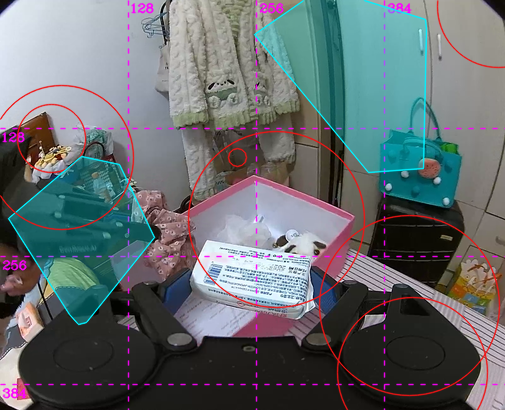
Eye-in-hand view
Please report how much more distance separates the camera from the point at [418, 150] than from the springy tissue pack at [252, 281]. About 18.6 inches further away.
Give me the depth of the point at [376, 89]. About 28.6 inches from the camera.
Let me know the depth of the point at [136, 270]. Looks like 12.3 inches.
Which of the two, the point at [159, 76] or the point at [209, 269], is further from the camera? The point at [159, 76] is farther.
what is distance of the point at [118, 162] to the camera Somewhere near 47.3 inches.
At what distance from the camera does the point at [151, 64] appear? Roughly 43.9 inches from the viewpoint.
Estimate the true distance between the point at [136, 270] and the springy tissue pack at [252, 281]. About 10.3 inches apart.
